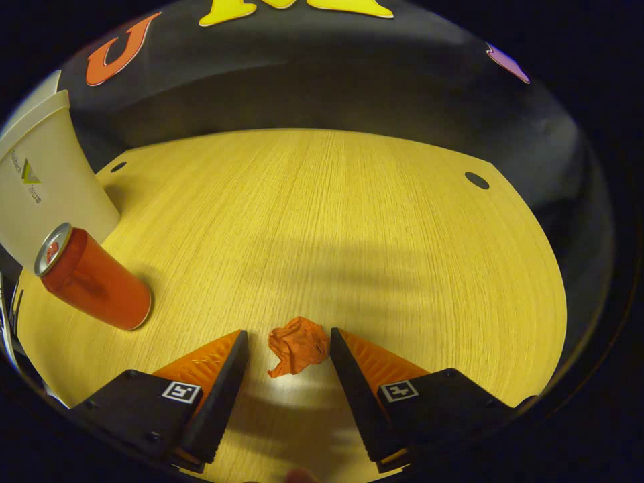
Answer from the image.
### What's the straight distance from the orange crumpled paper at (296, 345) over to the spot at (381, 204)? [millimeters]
200

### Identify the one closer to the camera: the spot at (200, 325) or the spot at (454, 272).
spot at (200, 325)

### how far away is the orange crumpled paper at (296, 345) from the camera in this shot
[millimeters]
138

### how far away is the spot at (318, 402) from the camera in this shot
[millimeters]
113

